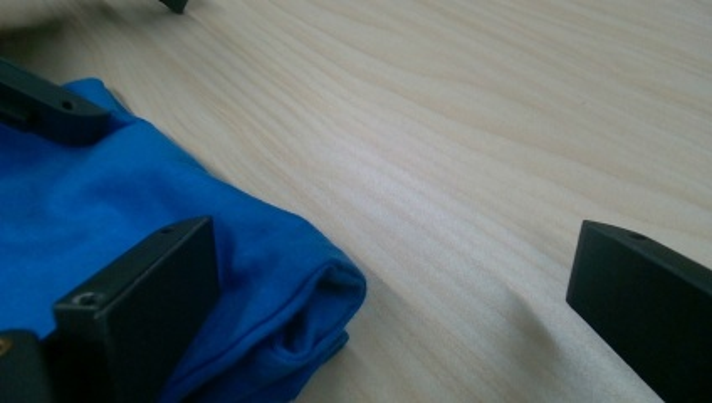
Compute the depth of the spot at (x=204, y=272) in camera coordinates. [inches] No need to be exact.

~3 in

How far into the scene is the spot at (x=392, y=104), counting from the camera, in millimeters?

~152 mm

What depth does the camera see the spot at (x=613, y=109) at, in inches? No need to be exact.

~6 in

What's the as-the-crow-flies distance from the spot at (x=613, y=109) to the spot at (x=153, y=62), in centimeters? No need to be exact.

~21 cm

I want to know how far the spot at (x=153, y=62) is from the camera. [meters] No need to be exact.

~0.18 m

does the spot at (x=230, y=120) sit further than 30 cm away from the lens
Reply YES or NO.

NO

